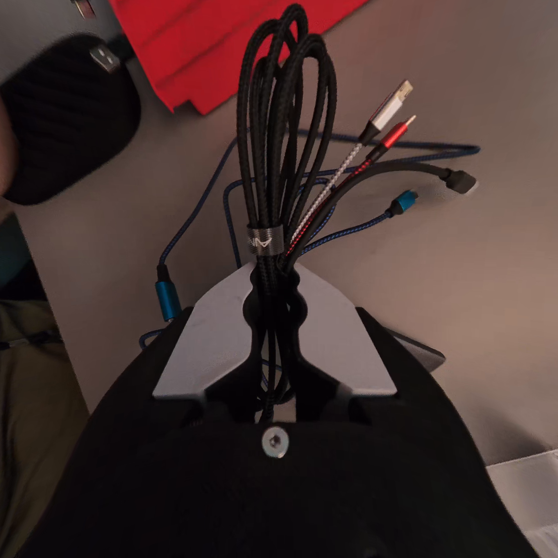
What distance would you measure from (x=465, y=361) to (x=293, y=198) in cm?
18.4

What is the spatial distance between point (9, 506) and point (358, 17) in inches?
22.30

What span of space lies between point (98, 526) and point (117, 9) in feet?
0.69

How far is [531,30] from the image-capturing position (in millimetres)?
178

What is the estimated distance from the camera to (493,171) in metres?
0.18

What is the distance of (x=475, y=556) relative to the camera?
3.7 centimetres

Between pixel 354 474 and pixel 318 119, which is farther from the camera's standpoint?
pixel 318 119

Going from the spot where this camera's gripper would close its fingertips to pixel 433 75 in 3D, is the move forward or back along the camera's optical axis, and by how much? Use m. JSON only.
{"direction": "forward", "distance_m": 0.045}

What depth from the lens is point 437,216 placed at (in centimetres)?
18.6

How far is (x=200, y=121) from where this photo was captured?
0.22 metres

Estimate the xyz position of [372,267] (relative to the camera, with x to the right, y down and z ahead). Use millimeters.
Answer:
(78, -10, 194)

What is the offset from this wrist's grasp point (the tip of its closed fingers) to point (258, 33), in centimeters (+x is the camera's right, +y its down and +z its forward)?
(-0.7, -8.3, -5.8)

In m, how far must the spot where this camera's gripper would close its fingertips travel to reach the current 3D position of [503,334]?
0.18

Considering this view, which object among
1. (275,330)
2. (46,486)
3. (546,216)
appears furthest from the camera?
(46,486)

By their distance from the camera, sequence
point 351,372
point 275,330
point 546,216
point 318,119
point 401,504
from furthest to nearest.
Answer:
point 546,216 → point 275,330 → point 318,119 → point 351,372 → point 401,504

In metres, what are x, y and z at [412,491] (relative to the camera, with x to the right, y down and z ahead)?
(0.025, 0.039, 0.043)

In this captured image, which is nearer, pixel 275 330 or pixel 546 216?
pixel 275 330

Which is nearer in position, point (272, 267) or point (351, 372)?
point (351, 372)

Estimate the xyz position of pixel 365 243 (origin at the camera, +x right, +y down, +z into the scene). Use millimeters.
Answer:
(72, -29, 195)

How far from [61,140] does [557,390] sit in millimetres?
469

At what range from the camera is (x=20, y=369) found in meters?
0.27

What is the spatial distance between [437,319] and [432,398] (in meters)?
0.15

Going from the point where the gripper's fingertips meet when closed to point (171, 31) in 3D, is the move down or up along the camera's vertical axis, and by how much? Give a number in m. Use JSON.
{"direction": "up", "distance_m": 0.147}

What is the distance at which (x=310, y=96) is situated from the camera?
0.21 meters

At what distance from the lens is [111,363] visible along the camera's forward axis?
232 mm

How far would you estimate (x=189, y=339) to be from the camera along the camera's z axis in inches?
3.15

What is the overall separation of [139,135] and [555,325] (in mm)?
390
